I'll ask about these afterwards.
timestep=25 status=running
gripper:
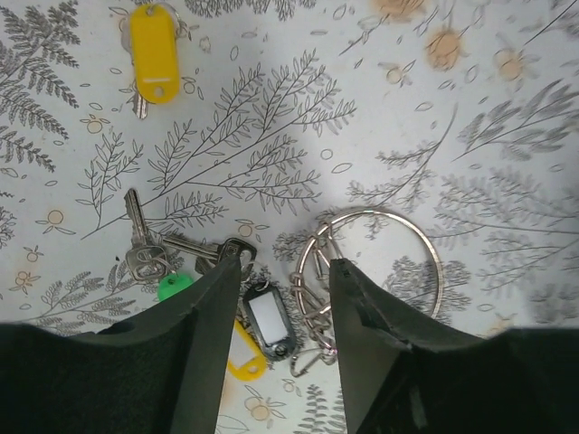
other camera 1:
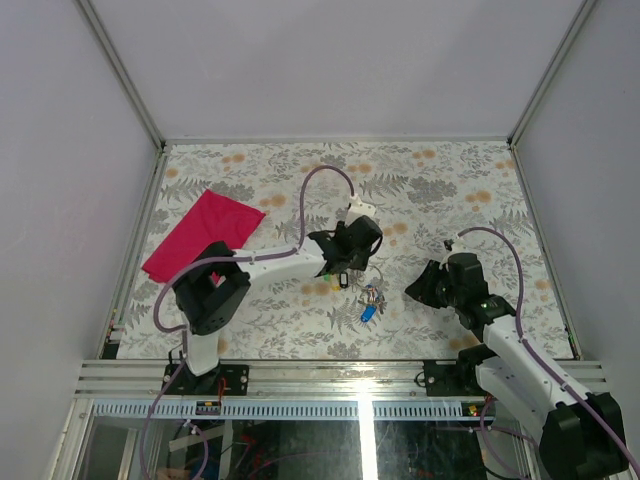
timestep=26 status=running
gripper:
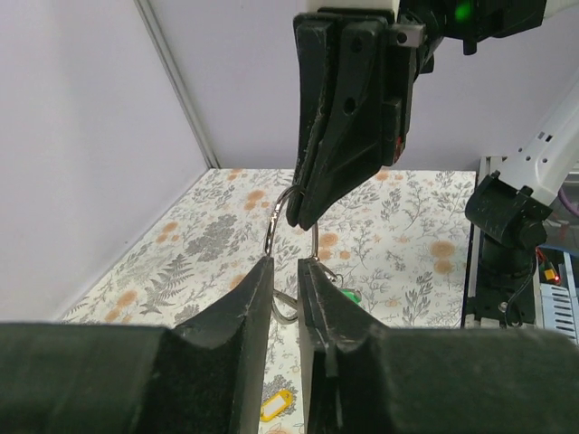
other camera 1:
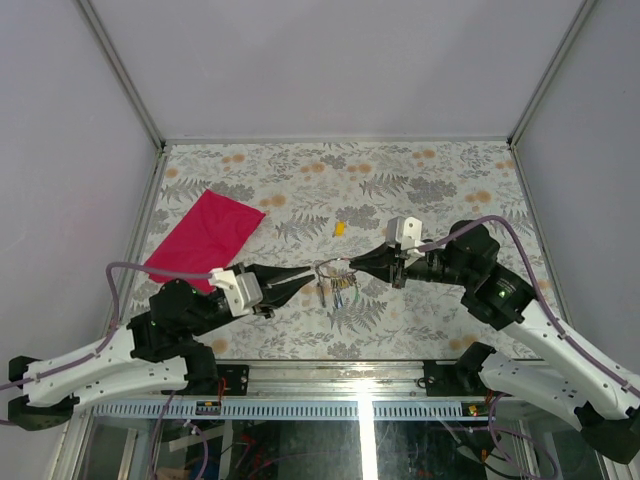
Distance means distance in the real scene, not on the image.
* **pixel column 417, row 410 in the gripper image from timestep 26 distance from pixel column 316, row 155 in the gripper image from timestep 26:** 0.201 meters.
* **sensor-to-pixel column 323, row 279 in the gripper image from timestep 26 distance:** 0.114 meters.
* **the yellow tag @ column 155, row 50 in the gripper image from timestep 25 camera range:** 0.180 meters.
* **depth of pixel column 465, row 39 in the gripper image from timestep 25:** 0.188 meters.
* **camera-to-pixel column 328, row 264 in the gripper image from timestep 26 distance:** 0.624 meters.
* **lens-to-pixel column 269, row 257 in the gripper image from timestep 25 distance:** 0.202 meters.
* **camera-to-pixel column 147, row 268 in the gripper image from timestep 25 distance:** 0.202 meters.
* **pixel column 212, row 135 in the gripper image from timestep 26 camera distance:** 1.021 meters.
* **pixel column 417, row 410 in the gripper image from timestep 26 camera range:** 0.029 meters.
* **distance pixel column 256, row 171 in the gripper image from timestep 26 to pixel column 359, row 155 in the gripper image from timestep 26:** 0.741 meters.
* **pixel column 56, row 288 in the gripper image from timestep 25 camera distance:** 0.203 meters.
